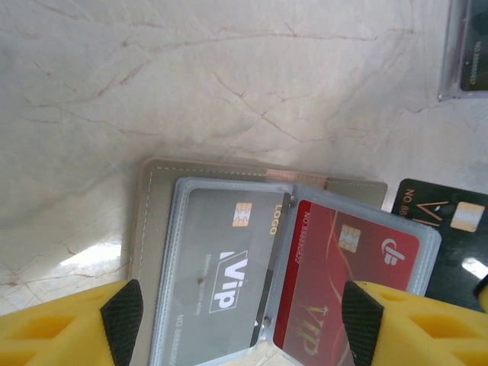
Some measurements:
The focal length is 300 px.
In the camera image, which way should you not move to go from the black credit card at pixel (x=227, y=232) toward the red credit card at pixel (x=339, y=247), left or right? left
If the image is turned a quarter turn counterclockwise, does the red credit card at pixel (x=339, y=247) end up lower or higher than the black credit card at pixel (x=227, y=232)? higher
